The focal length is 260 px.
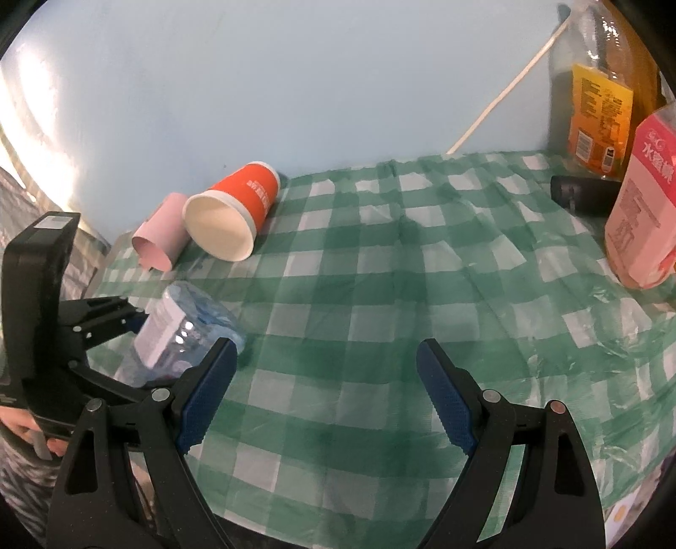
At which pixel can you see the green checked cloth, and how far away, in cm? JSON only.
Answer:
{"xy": [359, 296], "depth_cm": 20.4}

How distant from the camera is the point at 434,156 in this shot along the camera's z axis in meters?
0.29

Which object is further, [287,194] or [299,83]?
[287,194]

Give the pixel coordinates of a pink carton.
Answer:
(642, 211)

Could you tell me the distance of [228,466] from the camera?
0.475ft

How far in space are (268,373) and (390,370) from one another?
91mm

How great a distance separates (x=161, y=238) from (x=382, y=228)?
0.869 ft

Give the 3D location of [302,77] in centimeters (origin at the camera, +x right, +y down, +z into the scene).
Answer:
(-3.0, -22.9, 23.8)

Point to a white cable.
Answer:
(503, 93)

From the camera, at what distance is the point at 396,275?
0.20m

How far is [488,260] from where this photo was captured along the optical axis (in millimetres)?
178

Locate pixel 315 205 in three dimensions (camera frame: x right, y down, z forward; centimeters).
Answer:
(-1.5, -8.1, 29.6)

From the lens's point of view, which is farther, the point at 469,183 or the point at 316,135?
the point at 316,135

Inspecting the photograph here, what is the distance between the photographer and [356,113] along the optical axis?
0.27 metres

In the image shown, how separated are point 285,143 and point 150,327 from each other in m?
0.28

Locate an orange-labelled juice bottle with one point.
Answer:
[600,106]

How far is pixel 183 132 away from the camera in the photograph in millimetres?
305

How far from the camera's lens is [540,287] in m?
0.15

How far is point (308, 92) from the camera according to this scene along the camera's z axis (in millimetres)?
254

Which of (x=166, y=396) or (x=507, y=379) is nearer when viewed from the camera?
(x=166, y=396)

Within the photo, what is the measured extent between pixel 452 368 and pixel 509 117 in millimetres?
321
